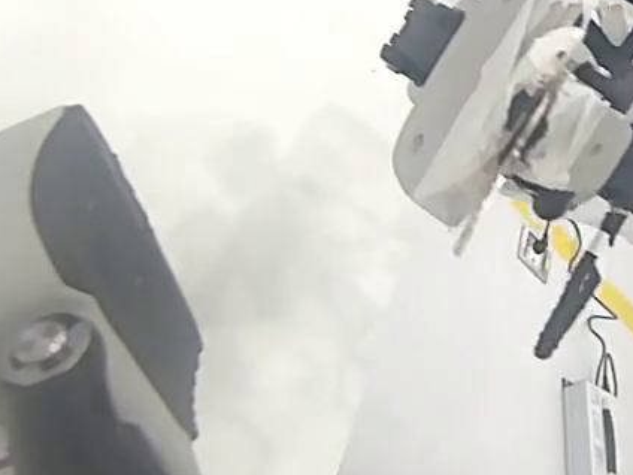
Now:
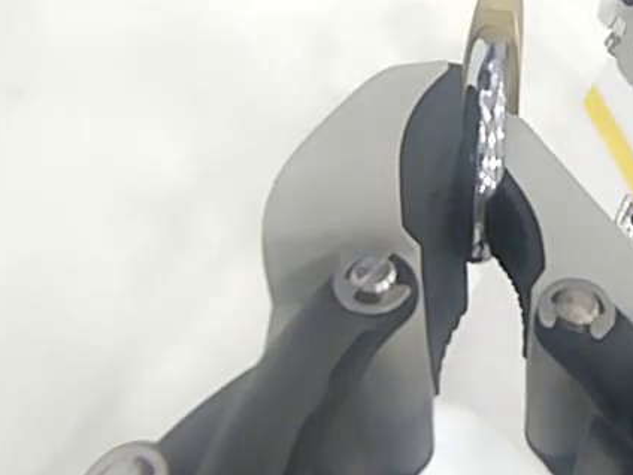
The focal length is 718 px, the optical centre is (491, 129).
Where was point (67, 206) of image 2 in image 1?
out of view
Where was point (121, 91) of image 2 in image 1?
out of view
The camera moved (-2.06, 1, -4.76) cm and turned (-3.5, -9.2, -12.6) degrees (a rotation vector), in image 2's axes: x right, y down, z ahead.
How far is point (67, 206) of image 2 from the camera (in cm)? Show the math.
Match in image 1: out of view, so can't triangulate
Depth ~ 27.0 cm
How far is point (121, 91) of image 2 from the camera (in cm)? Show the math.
Match in image 1: out of view, so can't triangulate
Depth ~ 29.7 cm
